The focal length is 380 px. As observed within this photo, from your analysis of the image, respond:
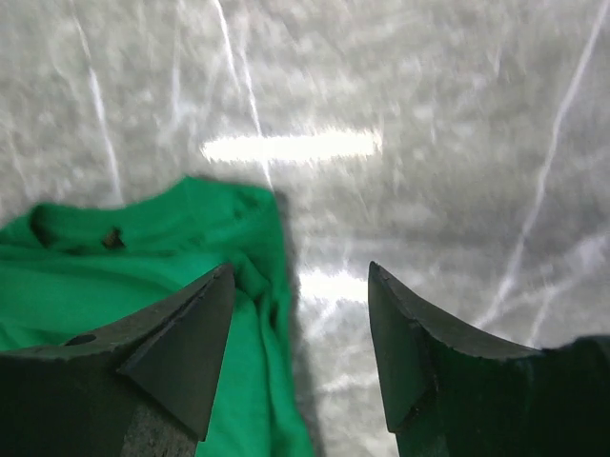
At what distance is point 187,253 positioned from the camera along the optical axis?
0.199m

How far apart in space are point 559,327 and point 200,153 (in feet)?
0.683

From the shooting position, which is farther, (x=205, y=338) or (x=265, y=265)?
(x=265, y=265)

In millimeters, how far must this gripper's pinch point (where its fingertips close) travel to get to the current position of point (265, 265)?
58

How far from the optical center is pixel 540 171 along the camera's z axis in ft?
0.540

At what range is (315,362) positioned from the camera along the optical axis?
22.2cm

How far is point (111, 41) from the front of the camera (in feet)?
0.734

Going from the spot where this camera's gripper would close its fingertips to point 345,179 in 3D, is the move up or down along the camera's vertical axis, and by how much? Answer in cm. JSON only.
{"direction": "up", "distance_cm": 4.3}

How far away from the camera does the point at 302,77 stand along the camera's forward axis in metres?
0.191

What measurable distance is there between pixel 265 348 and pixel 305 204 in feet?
0.269

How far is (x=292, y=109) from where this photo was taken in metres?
0.196

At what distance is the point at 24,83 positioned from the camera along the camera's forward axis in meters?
0.253

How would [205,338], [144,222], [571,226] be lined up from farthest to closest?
1. [144,222]
2. [571,226]
3. [205,338]

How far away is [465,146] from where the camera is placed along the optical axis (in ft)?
0.566

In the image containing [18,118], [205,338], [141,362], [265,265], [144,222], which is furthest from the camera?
[18,118]

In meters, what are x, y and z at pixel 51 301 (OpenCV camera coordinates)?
(-0.152, 0.044, 0.216)

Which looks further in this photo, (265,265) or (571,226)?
(265,265)

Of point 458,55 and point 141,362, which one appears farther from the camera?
point 458,55

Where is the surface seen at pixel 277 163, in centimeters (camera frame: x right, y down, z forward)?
(-1.9, -3.5, 20.4)

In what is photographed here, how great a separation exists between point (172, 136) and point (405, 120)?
136 millimetres

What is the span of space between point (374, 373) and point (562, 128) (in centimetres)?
15.4

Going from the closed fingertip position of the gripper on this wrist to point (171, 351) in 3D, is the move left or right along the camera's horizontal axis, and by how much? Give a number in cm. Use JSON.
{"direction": "left", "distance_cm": 2.7}

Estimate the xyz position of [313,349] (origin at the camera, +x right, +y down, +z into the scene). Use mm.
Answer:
(0, 73, 221)

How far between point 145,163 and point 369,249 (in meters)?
0.149

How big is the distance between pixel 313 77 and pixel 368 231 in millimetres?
84

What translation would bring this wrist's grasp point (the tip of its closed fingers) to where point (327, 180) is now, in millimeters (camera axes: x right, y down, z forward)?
(13, -43, 48)

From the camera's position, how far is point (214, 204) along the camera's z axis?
207 millimetres
